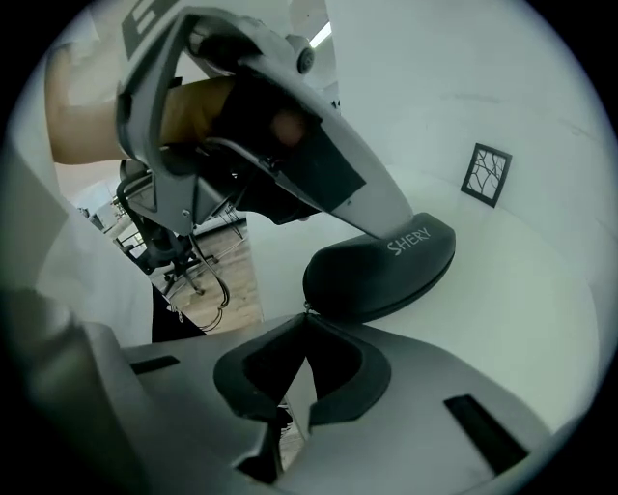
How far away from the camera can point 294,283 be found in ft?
0.496

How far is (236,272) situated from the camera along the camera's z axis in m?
1.192

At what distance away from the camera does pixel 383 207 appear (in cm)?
6.1

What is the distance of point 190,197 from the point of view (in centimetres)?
6.3

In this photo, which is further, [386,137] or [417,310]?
[386,137]

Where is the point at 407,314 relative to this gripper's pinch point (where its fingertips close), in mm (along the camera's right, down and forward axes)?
(99, 13, 6)

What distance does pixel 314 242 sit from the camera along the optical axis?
0.202 meters

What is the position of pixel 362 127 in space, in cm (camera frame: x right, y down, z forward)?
(27.1, -59.3, 59.8)

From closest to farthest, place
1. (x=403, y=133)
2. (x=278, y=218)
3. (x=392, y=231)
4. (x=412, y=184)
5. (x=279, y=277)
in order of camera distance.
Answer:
(x=392, y=231), (x=278, y=218), (x=279, y=277), (x=412, y=184), (x=403, y=133)

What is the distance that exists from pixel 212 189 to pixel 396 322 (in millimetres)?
169

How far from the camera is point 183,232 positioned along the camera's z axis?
0.075m

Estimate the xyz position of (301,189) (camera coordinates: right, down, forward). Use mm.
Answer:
(-3, -21, 53)

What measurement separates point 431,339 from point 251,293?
1097mm

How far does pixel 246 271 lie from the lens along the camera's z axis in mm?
1185

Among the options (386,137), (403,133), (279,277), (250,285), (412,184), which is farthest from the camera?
(250,285)

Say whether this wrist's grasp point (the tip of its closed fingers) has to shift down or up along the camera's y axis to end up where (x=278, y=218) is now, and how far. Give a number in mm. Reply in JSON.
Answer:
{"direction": "up", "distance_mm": 73}

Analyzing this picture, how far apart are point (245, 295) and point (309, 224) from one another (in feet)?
3.238

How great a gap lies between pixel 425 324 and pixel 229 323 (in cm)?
107.9

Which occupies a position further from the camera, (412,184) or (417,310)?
(412,184)

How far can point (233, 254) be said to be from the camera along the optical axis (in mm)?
1374

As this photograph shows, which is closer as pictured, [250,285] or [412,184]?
[412,184]

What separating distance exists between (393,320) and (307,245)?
0.135 meters

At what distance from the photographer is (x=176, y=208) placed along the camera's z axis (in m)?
0.065

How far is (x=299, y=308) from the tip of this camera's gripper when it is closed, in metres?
0.024

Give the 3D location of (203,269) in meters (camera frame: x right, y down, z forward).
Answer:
(-1.061, 0.252, 1.265)

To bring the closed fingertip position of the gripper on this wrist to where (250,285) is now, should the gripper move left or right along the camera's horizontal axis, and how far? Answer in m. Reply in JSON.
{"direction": "left", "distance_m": 0.447}

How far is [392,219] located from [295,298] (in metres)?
0.111
